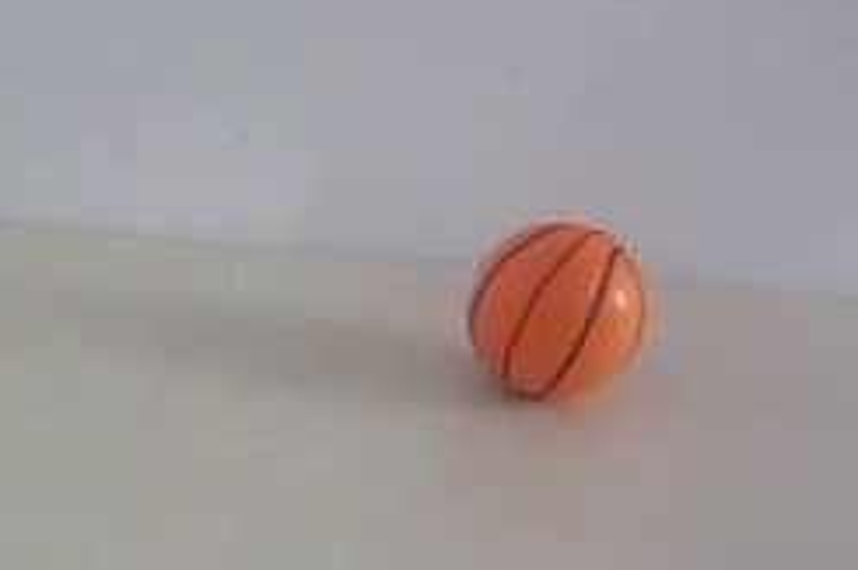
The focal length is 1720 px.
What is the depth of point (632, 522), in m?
0.541
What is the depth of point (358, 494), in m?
0.538
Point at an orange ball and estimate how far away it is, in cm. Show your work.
Position in the image: (555, 319)
Endpoints: (471, 309), (646, 309)
Apparent size = 646 - 471 = 175 px
True size ≈ 5.8 cm
Distance = focal length * true size / apparent size = 1720 * 5.8 / 175 = 57.0 cm
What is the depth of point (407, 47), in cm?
65.4
